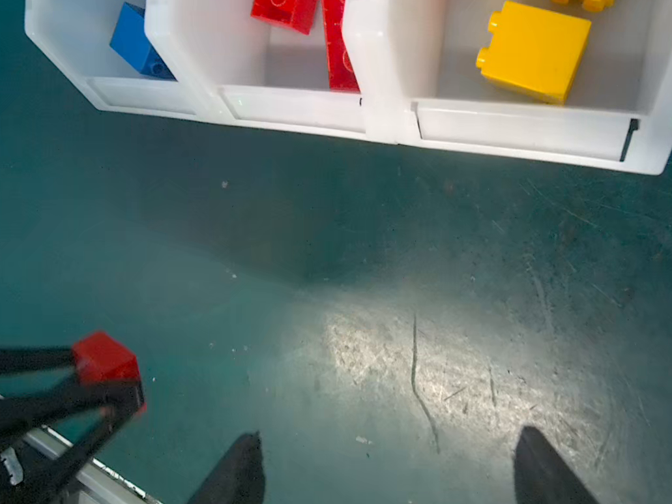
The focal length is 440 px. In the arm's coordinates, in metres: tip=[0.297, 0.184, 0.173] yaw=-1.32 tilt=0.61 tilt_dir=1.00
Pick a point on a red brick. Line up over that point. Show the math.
Red brick: pixel (104, 358)
Going straight down, the gripper lands at: (497, 298)
Error right in the image ~ -0.171 m
Error up in the image ~ -0.021 m
Image right, in the arm's axes = (cos(yaw), sin(yaw)) = (cos(-1.32), sin(-1.32)) = (0.248, -0.969)
Image up, in the arm's axes = (-sin(yaw), cos(yaw)) = (0.969, 0.248)
Move = error right * image right + error up * image up = -0.171 * (0.248, -0.969) + (-0.021) * (0.969, 0.248) = (-0.063, 0.160) m
Goal = tip + move = (0.297, 0.184) + (-0.063, 0.160) = (0.234, 0.344) m
Distance to move = sqrt((-0.063)**2 + 0.160**2) = 0.172 m
Lined up before moving (within 0.02 m)? 0.172 >= 0.02, so no
